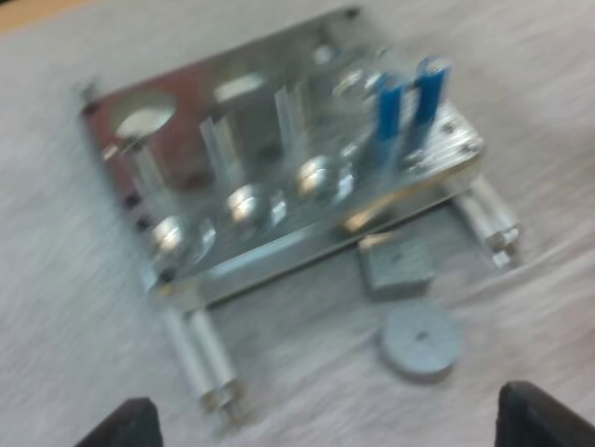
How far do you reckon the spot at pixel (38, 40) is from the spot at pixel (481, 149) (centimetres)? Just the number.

43.4

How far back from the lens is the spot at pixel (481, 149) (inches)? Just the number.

17.1

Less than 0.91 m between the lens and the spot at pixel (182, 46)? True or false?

True.

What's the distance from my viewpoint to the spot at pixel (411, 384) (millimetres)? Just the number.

405

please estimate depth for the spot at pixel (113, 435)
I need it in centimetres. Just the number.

8.4

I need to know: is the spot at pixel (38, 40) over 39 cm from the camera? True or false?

True.

